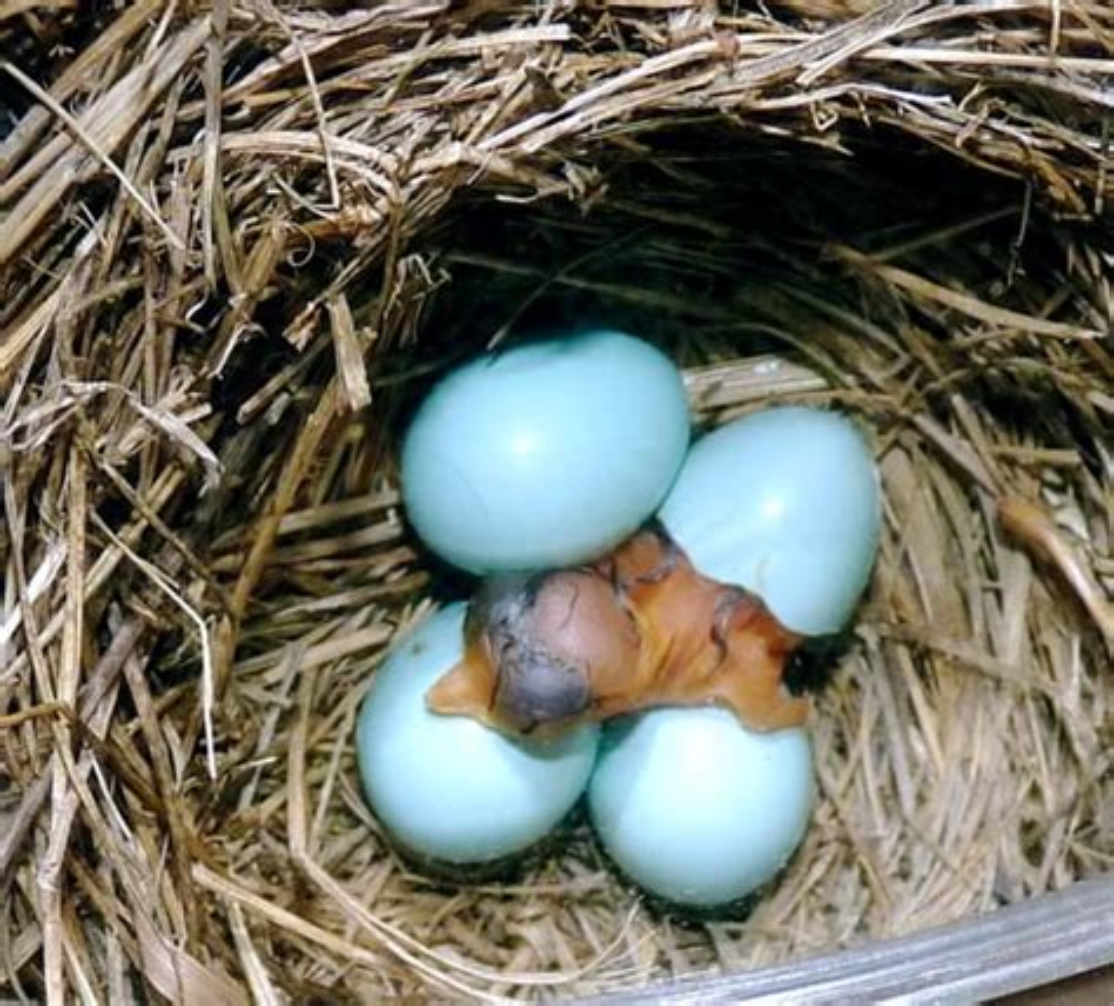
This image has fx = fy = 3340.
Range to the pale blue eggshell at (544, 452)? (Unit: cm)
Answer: 30.6
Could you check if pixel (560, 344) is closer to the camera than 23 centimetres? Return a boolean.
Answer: False
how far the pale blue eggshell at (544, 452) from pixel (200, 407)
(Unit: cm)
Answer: 3.4
